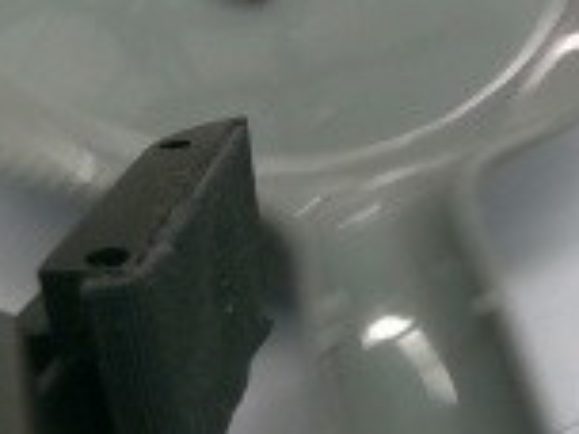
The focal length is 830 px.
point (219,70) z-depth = 17.4 cm
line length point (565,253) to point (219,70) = 7.8 cm
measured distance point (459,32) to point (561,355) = 7.4 cm
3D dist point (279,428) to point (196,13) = 8.8 cm
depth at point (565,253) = 15.4 cm
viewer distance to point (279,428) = 14.1 cm
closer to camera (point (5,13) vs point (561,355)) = point (561,355)
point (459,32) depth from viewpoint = 17.6 cm
